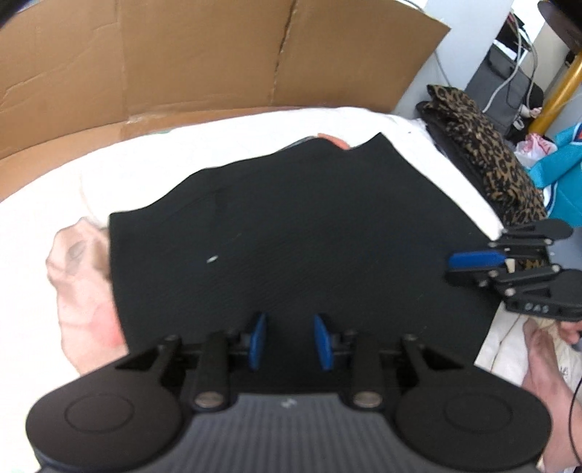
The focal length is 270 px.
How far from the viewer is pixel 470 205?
31.8 centimetres

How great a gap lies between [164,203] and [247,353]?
0.432 feet

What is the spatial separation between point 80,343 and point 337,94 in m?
0.431

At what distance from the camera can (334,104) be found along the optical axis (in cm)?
37.2

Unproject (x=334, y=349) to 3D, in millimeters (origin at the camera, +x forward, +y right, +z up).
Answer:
(98, 16, -36)

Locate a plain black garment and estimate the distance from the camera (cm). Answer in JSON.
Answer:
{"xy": [291, 233], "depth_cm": 18.4}

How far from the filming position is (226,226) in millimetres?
173

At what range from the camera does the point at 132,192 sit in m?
0.206

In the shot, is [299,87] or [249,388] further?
[299,87]

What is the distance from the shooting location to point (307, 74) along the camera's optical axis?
1.014 ft

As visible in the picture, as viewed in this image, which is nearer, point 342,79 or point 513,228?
point 513,228

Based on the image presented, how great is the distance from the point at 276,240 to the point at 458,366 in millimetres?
135

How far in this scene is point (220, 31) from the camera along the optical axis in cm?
22.3

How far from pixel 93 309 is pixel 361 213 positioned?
0.214m

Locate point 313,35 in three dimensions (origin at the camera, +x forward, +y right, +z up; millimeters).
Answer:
(249, 27, 269)

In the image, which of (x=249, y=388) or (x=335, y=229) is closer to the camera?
(x=249, y=388)

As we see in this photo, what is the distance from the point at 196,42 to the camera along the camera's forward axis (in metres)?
0.226

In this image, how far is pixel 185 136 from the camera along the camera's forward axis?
0.260 m
